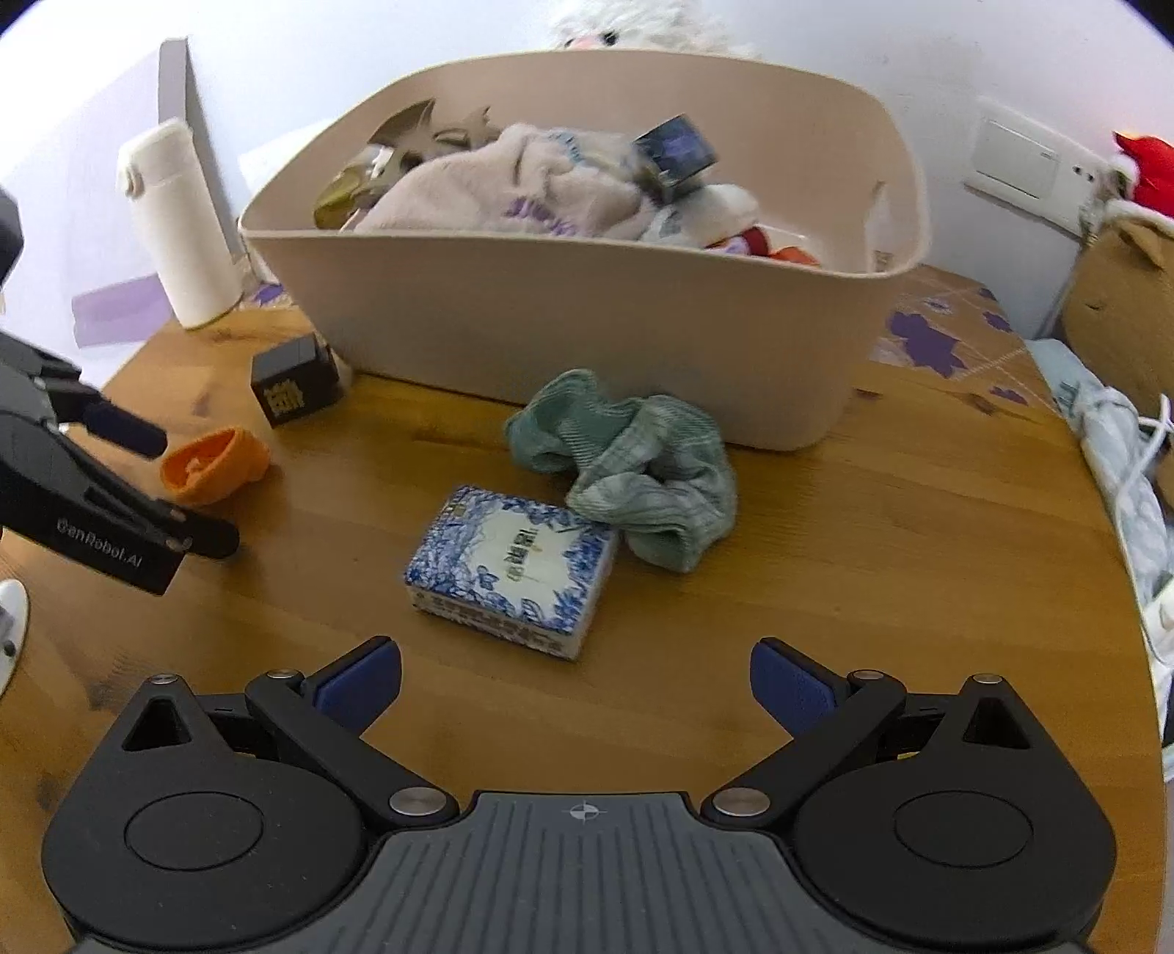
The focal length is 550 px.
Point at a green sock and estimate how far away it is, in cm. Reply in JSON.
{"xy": [638, 470], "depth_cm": 18.2}
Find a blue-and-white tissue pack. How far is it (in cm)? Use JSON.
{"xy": [513, 565], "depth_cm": 17.2}
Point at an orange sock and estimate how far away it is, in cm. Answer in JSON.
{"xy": [213, 466], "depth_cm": 20.9}
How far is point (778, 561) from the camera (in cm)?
19.5
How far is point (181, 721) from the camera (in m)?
0.063
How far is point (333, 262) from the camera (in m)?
0.200
